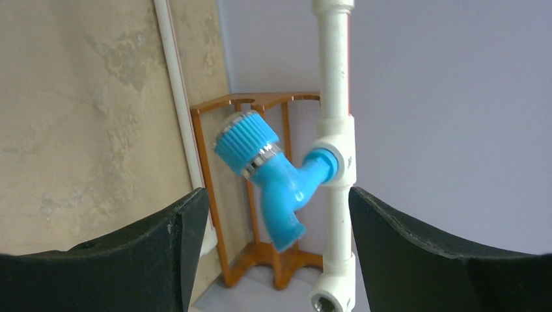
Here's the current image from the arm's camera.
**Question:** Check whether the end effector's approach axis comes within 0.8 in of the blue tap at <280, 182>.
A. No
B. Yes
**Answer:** B. Yes

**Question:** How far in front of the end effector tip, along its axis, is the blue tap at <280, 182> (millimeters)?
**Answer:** 11 mm.

